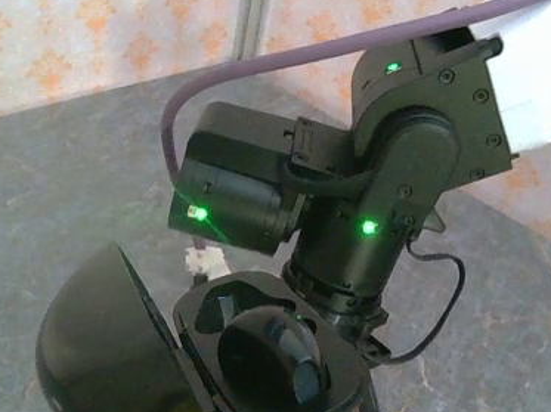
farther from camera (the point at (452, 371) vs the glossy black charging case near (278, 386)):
the point at (452, 371)
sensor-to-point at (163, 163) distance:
68.6 cm
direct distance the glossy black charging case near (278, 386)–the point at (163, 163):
63.3 cm
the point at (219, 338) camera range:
7.9 cm
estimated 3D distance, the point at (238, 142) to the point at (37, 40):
53.5 cm
